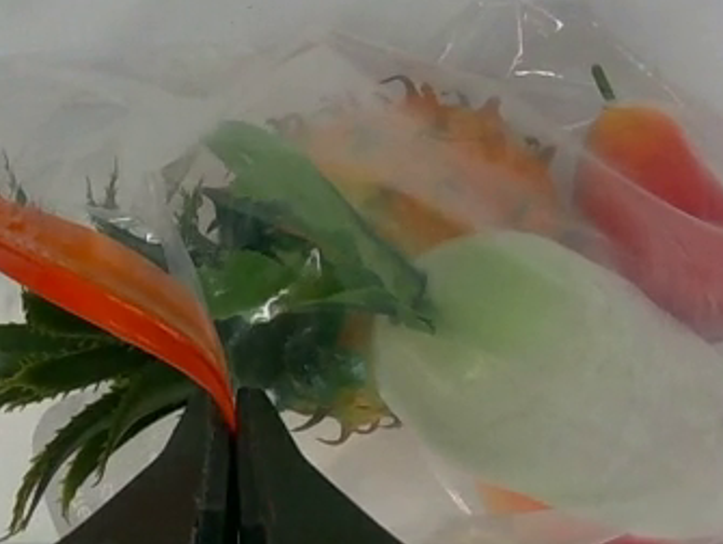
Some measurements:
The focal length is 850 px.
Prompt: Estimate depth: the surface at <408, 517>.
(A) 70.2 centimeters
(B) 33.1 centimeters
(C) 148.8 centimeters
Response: B

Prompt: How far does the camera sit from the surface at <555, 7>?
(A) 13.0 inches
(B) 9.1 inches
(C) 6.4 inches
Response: A

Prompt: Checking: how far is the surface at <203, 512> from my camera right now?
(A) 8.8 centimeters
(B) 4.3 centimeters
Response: A

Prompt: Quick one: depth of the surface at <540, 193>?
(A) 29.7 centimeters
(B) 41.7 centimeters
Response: A

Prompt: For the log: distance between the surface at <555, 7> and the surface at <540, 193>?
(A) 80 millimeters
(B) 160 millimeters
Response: A

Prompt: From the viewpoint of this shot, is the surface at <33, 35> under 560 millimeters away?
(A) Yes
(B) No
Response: A

